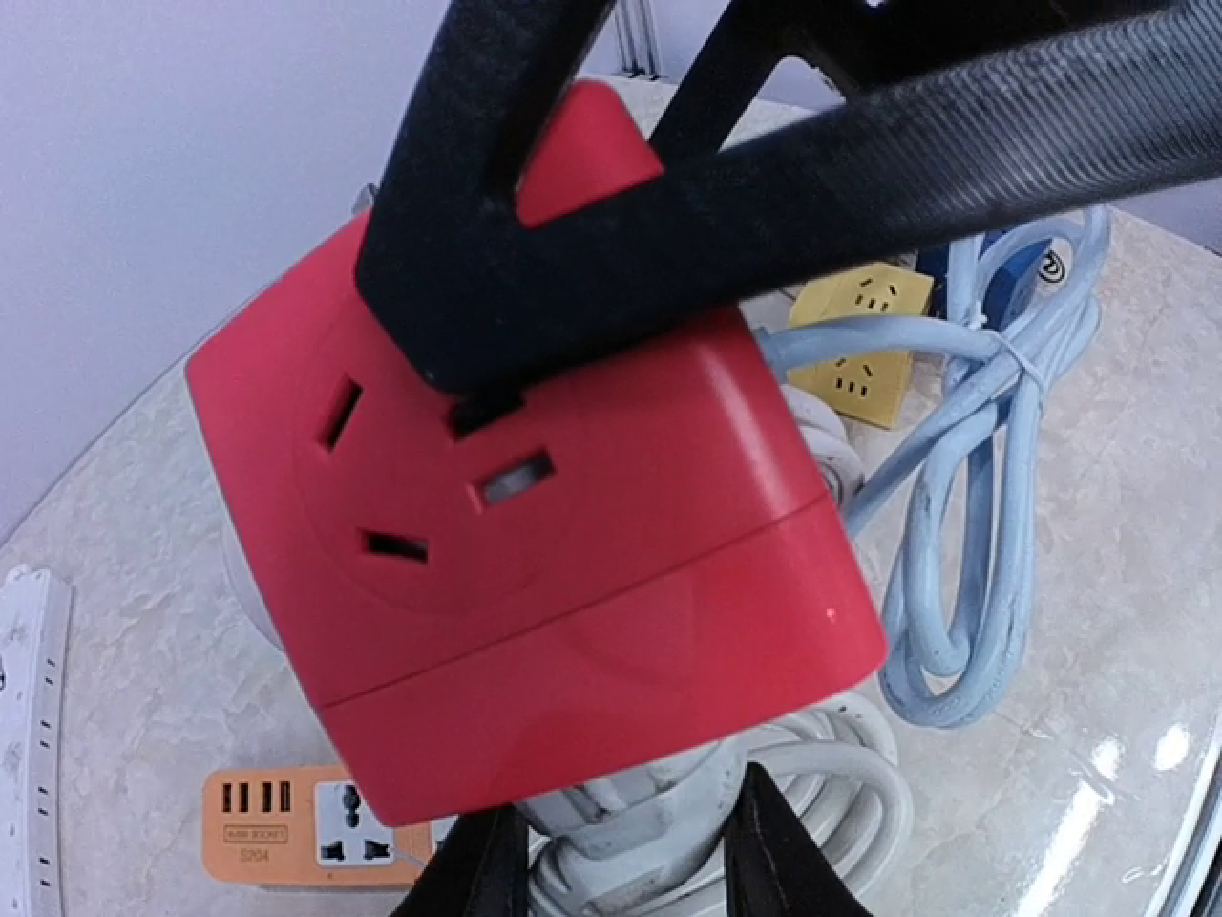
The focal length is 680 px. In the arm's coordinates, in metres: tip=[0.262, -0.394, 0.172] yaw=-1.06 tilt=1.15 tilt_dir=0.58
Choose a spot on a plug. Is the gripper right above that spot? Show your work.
Plug: pixel (516, 577)
Going straight down, the gripper lands at: (621, 793)
Error right in the picture ≈ -0.001 m
Error up in the picture ≈ 0.009 m
Picture right, in the arm's axes = (cos(yaw), sin(yaw)) = (cos(-1.06), sin(-1.06)) = (0.489, -0.872)
Picture up, in the arm's axes = (-sin(yaw), cos(yaw)) = (0.872, 0.489)
Move = error right * picture right + error up * picture up = -0.001 * (0.489, -0.872) + 0.009 * (0.872, 0.489) = (0.007, 0.005) m
New position = tip + move = (0.262, -0.394) + (0.007, 0.005) = (0.269, -0.389) m
Distance to move = sqrt(0.007^2 + 0.005^2) = 0.009 m
Lined up (within 0.02 m)? 0.009 < 0.02, so yes
